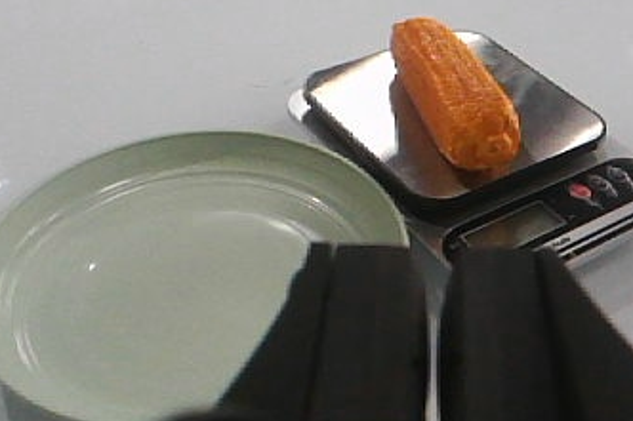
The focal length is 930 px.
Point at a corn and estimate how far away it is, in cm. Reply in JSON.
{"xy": [468, 115], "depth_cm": 47.0}
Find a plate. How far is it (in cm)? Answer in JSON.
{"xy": [124, 288], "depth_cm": 44.6}
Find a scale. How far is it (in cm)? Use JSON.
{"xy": [571, 197], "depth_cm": 50.0}
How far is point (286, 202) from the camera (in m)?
0.504
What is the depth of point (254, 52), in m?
0.655
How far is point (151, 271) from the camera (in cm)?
45.7
